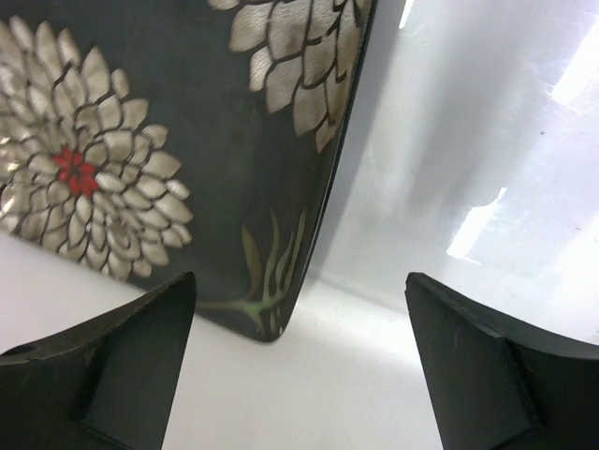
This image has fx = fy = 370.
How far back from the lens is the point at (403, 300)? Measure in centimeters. It's roughly 19.1 centimeters from the lens.
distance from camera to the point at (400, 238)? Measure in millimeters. 174 millimeters or so.
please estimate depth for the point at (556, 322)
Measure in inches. Roughly 6.7 inches from the viewpoint.
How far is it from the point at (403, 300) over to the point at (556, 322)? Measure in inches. About 2.7 inches, straight-line.
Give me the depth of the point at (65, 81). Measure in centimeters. About 16.9 centimeters.
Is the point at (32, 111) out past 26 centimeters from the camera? no
